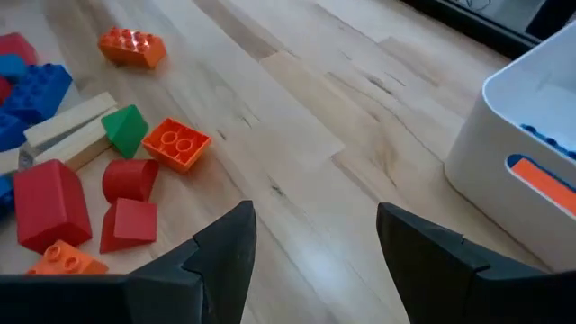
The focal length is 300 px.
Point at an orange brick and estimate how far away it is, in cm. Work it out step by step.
Pixel: (130, 48)
Opposite edges: (129, 64), (134, 31)
Size in pixels = sqrt((134 - 129)**2 + (64 - 31)**2) = 33 px
True size ~ 3.6 cm
Distance from the camera = focal length * true size / size in pixels = 300 * 3.6 / 33 = 32.7 cm
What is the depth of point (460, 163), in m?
0.208
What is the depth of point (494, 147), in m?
0.177
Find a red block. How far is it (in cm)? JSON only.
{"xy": [52, 220], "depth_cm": 19.0}
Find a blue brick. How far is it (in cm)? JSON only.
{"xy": [32, 103], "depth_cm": 26.5}
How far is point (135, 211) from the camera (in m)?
0.212
